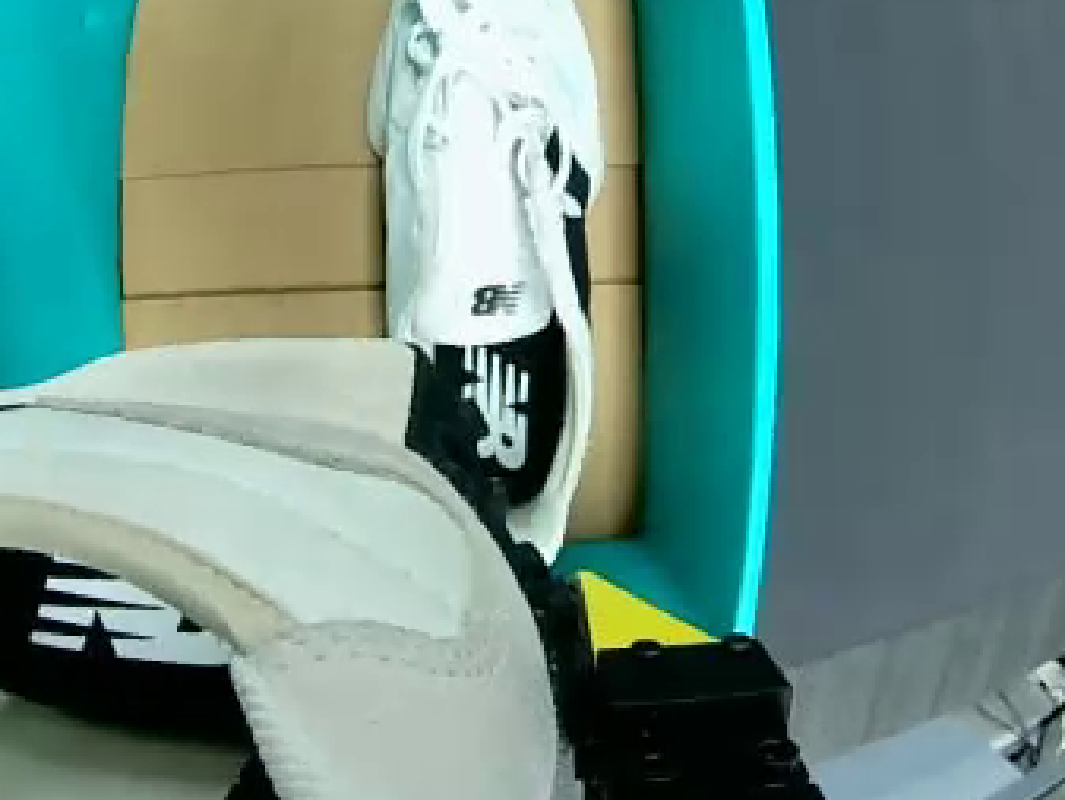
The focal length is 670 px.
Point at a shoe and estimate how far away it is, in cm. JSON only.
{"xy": [485, 102], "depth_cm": 24.0}
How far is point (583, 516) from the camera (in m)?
0.36
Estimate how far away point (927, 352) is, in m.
0.40
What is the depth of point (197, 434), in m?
0.08
